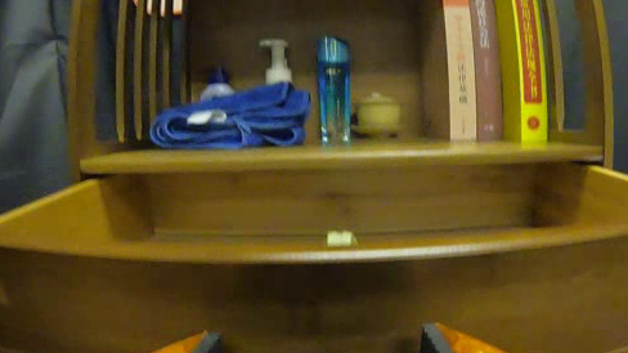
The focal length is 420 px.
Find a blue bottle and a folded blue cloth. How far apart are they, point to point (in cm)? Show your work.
Blue bottle: at (332, 88), depth: about 67.0 cm
Folded blue cloth: at (234, 119), depth: about 48.7 cm
Offset in the image plane: about 14.8 cm
Depth offset = 67.0 - 48.7 = 18.3 cm
Total distance = sqrt(offset in the image plane^2 + depth offset^2) = sqrt(14.8^2 + 18.3^2) = 23.5 cm
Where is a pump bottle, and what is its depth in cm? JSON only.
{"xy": [276, 62], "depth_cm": 68.8}
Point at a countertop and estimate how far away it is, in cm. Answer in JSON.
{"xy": [342, 153], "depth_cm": 40.1}
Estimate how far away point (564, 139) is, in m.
0.443
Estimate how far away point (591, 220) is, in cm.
35.2
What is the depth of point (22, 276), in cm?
16.0
